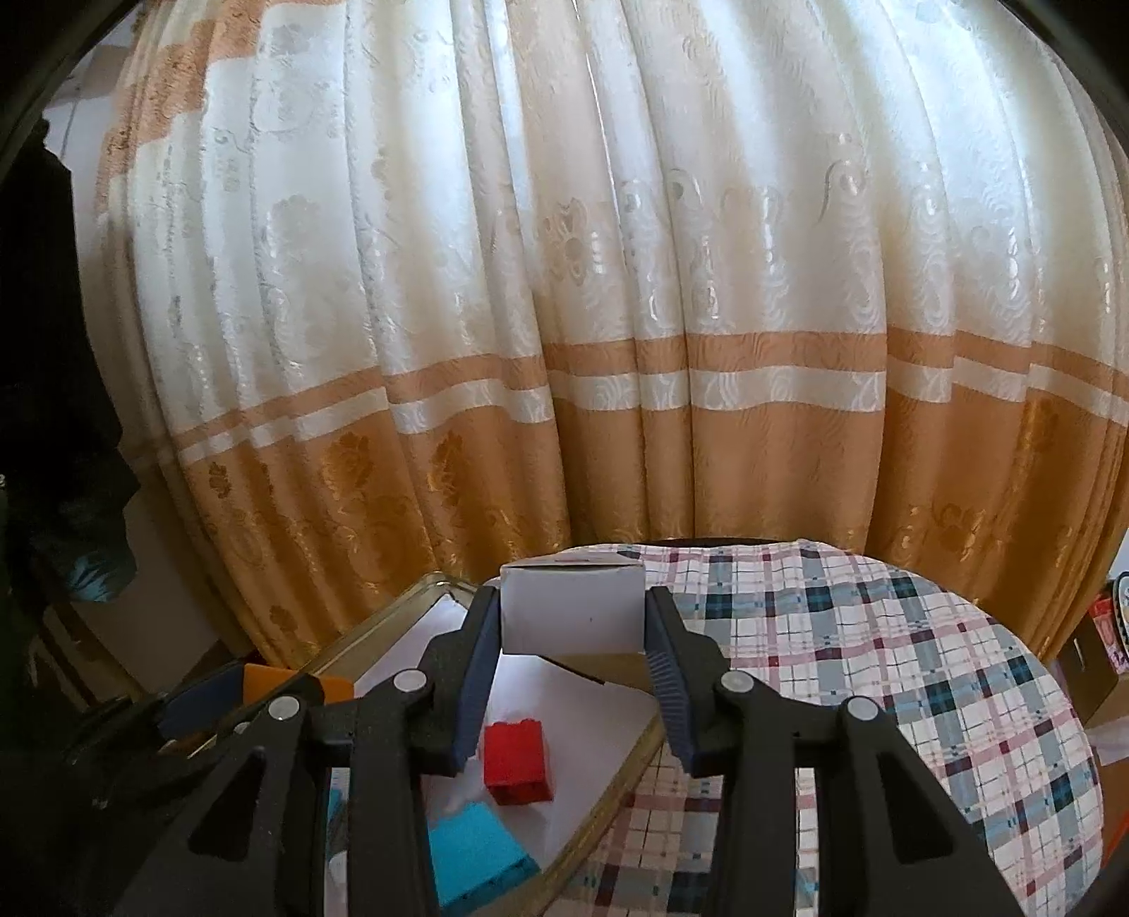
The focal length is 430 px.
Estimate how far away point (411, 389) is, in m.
0.420
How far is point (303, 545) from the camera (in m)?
0.633
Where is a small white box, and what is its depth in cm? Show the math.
Pixel: (578, 603)
Opposite edges: (501, 605), (644, 602)
Size in pixels = sqrt((644 - 501)^2 + (605 - 602)^2) = 143 px
Real size: about 3.8 cm
Distance = focal length * real size / size in pixels = 430 * 3.8 / 143 = 11.4 cm
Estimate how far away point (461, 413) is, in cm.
49.2
